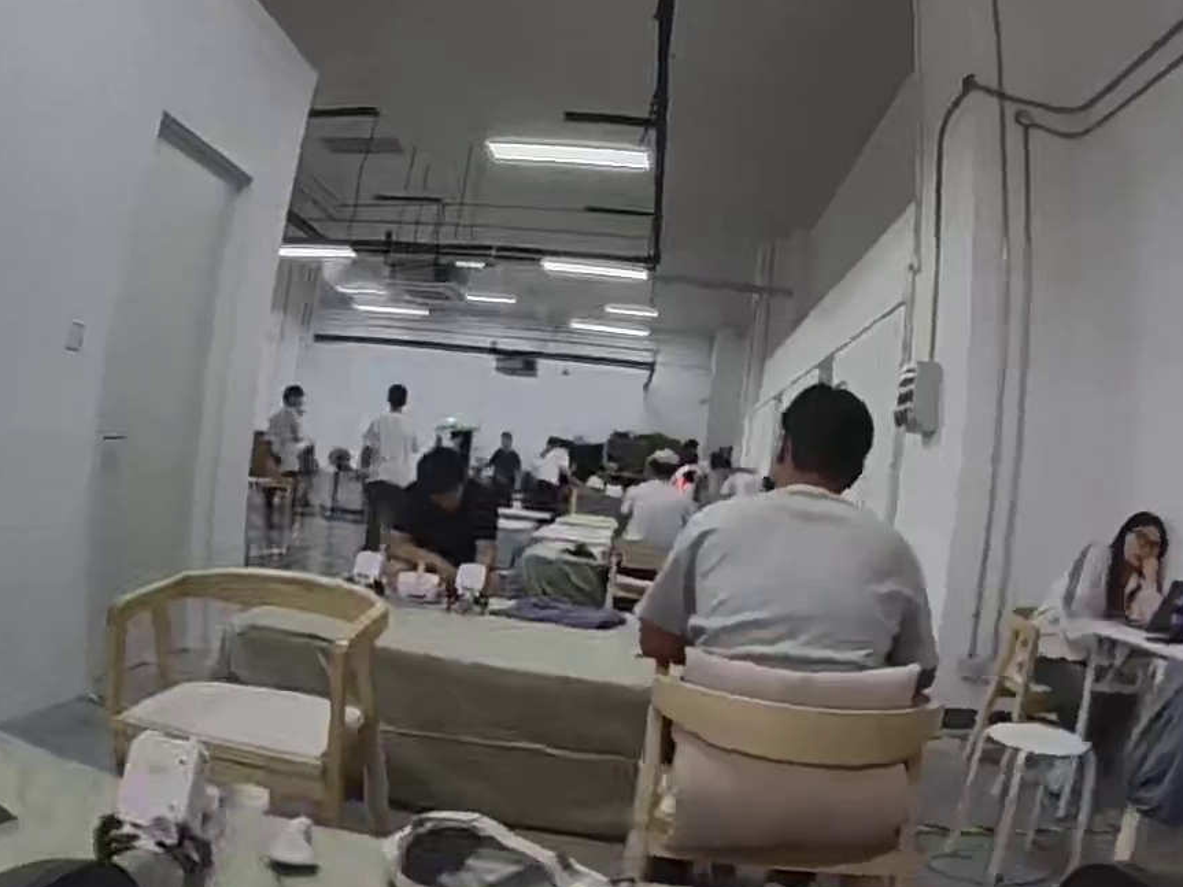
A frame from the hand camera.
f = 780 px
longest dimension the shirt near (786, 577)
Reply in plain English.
Somewhere around 1.6 ft.
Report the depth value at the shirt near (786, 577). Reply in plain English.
Roughly 4.4 ft.
